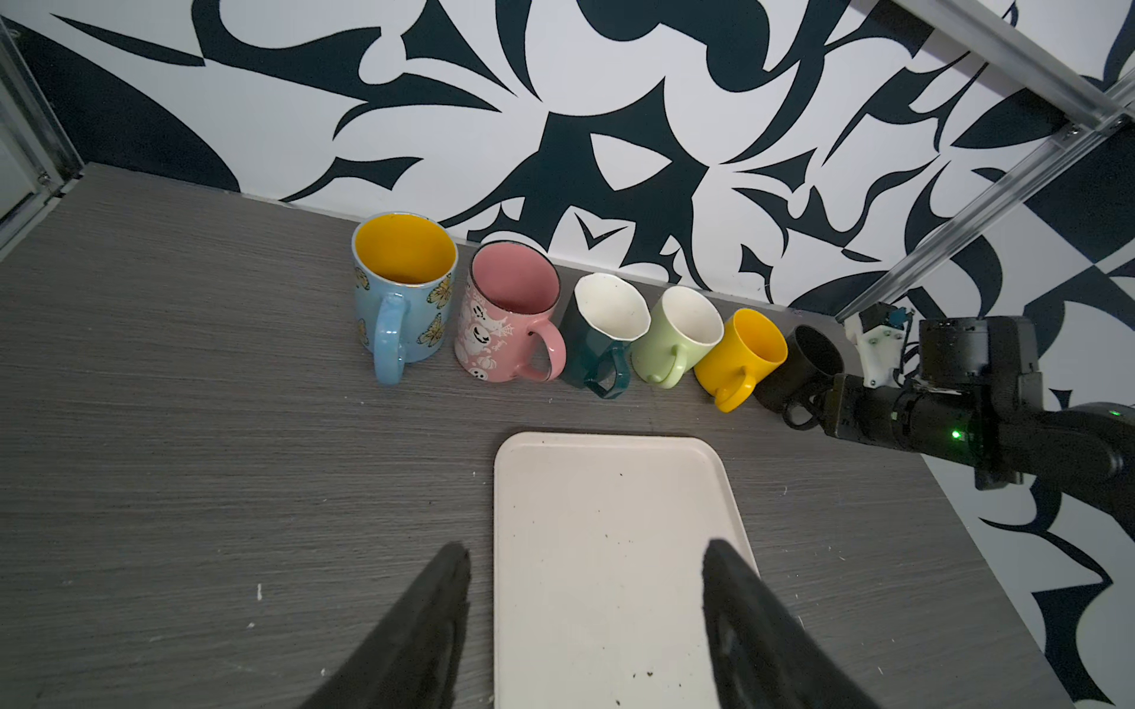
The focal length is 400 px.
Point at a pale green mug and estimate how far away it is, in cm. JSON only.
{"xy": [683, 343], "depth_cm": 43.6}
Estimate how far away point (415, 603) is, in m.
0.07
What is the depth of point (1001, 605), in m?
0.52
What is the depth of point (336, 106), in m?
0.43
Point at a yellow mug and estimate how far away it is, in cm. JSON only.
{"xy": [735, 355], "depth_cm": 48.5}
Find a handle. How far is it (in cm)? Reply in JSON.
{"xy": [392, 311], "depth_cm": 31.5}
